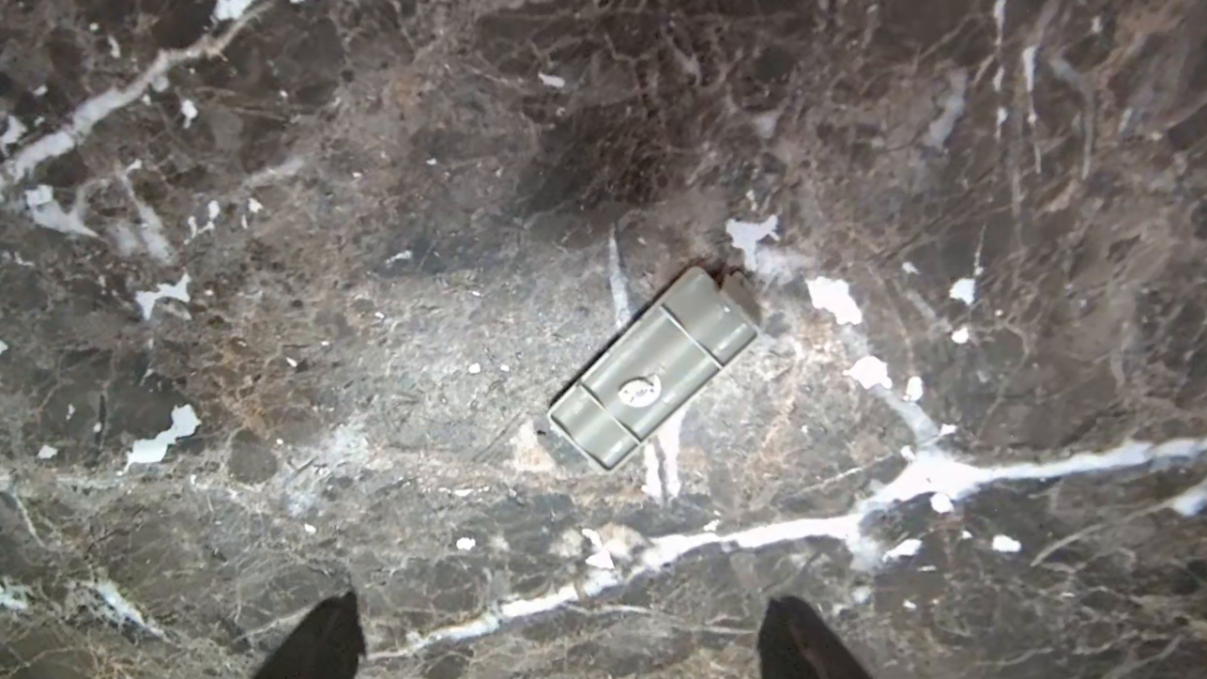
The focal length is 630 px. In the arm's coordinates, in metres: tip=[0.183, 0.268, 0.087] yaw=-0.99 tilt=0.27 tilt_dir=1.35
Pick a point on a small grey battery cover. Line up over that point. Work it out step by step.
Small grey battery cover: at (694, 330)
Going straight down, the gripper lands at: (605, 389)
Gap right in the image ≈ 0.022 m
Gap up in the image ≈ 0.017 m
Image right, in the arm's axes = (cos(yaw), sin(yaw)) = (cos(-0.99), sin(-0.99)) = (0.549, -0.836)
Image up, in the arm's axes = (-sin(yaw), cos(yaw)) = (0.836, 0.549)
Move = gap right × image right + gap up × image up = 0.022 × (0.549, -0.836) + 0.017 × (0.836, 0.549) = (0.026, -0.009) m
Goal = tip + move = (0.183, 0.268) + (0.026, -0.009) = (0.209, 0.259) m
Distance to move = √(0.026² + (-0.009)²) = 0.028 m
Lined up already (within 0.02 m)? 0.028 ≥ 0.02, so no
